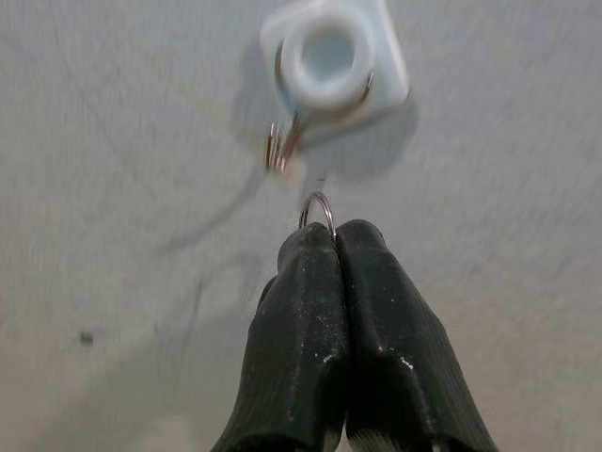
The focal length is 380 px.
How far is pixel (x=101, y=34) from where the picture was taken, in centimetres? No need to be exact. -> 15 centimetres or so.
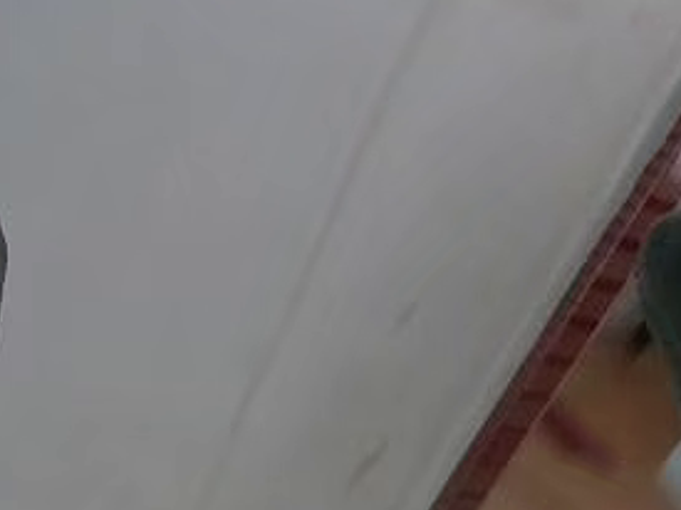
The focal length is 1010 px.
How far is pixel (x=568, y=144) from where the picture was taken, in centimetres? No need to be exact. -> 99 centimetres or so.
